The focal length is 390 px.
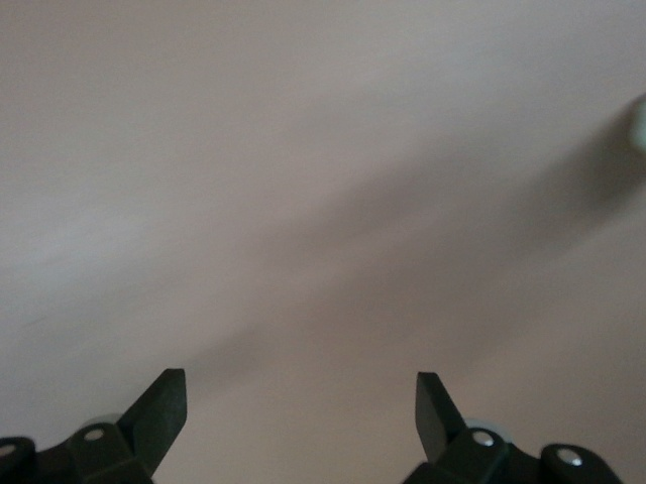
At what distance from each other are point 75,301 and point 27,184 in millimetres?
95

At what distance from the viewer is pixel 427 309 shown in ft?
1.165

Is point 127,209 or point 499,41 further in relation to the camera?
point 499,41

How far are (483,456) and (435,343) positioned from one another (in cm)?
27.5

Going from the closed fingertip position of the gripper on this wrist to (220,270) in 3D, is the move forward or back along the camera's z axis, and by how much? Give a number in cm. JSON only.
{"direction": "forward", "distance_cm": 15.5}

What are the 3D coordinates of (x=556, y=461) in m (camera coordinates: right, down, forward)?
(0.056, 0.052, 0.095)

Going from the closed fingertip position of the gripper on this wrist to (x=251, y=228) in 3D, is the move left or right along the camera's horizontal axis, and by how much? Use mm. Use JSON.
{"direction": "left", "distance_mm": 50}

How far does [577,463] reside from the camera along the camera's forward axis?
9.3cm

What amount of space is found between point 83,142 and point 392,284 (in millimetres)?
268

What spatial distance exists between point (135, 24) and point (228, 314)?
22.7 cm

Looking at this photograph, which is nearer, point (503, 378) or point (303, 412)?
point (303, 412)

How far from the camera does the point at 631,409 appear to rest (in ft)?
1.364

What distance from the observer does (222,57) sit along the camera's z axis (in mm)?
290

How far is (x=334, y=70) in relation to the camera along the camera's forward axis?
0.999 feet

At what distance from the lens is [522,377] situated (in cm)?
38.6

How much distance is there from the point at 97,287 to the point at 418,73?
1.012 ft

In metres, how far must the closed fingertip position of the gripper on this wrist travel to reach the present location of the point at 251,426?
0.217

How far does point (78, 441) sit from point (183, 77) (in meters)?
0.260

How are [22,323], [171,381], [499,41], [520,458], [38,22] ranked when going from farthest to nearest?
[499,41], [22,323], [38,22], [171,381], [520,458]

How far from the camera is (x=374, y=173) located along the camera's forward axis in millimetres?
325

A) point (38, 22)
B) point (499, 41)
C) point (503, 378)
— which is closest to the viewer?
point (38, 22)

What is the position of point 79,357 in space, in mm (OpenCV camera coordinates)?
(-200, 90, 314)

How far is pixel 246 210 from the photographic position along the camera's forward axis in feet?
1.028

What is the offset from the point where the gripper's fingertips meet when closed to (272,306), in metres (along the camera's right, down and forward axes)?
(-0.035, -0.012, 0.167)

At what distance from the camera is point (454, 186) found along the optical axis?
1.108ft

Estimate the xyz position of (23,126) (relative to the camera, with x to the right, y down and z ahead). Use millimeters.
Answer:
(-216, -86, 278)

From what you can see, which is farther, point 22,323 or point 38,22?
point 22,323
